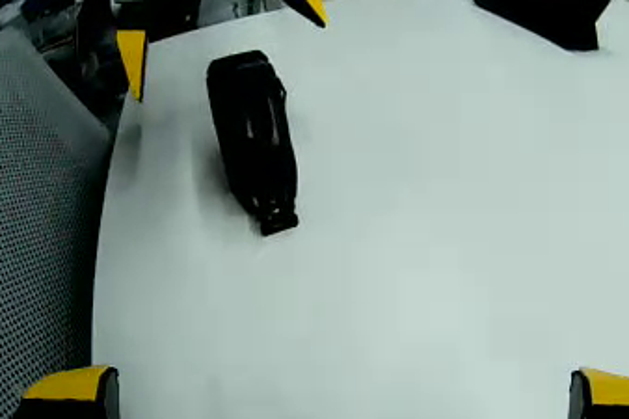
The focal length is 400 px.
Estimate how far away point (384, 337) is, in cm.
18.2
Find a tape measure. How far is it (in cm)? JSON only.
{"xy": [252, 135], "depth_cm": 22.7}
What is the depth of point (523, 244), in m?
0.221
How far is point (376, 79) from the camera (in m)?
0.380
